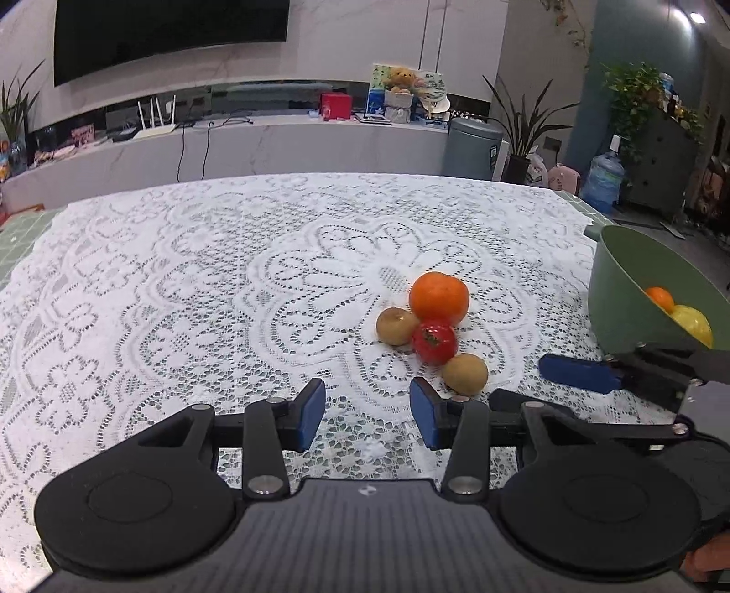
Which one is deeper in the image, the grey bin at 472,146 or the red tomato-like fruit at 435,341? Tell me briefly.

The grey bin, I'd say.

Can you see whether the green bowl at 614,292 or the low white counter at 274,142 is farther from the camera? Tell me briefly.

Farther: the low white counter

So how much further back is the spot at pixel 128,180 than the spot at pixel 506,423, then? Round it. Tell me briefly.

My estimate is 1.13 m.

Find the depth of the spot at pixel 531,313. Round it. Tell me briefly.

It's roughly 0.28 m from the lens.

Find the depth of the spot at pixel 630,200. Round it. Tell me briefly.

Somewhere near 2.06 m.

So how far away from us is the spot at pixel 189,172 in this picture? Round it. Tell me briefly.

Its depth is about 1.30 m.

